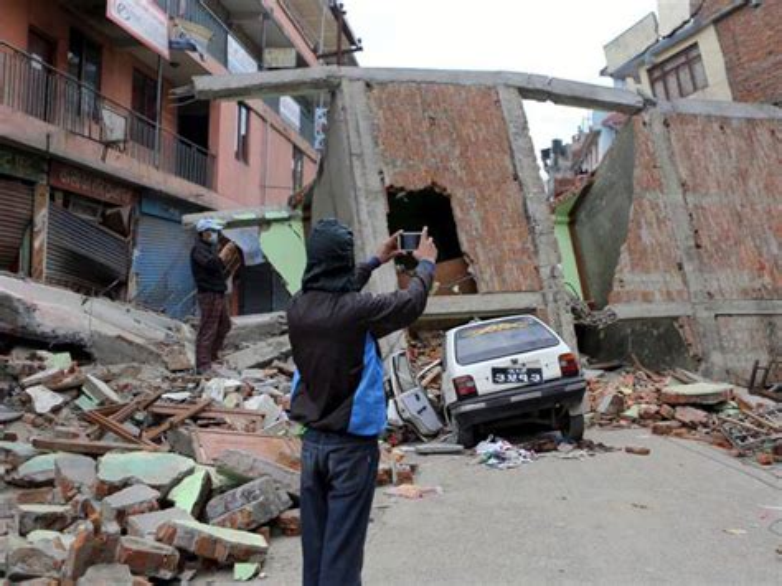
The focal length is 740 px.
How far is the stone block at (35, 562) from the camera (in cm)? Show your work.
Edge pixels: (0, 557), (62, 557)
Physical span ≈ 31.7 cm
Span in the image = 62 − 0 = 62 px
Distance from the camera = focal length × physical span ÷ span in the image = 740 × 31.7 ÷ 62 = 378.4 cm
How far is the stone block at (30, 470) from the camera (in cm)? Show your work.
Edge pixels: (7, 478), (56, 470)
Physical span ≈ 36.2 cm
Span in the image = √((56 − 7)² + (478 − 470)²) = 50 px
Distance from the camera = focal length × physical span ÷ span in the image = 740 × 36.2 ÷ 50 = 535.8 cm
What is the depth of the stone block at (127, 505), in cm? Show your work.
Edge pixels: (109, 509), (158, 491)
Physical span ≈ 33.1 cm
Span in the image = √((158 − 109)² + (509 − 491)²) = 52 px
Distance from the camera = focal length × physical span ÷ span in the image = 740 × 33.1 ÷ 52 = 471.0 cm
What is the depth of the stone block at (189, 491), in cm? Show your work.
Edge pixels: (204, 466), (181, 509)
Physical span ≈ 33.0 cm
Span in the image = √((204 − 181)² + (509 − 466)²) = 49 px
Distance from the camera = focal length × physical span ÷ span in the image = 740 × 33.0 ÷ 49 = 498.4 cm
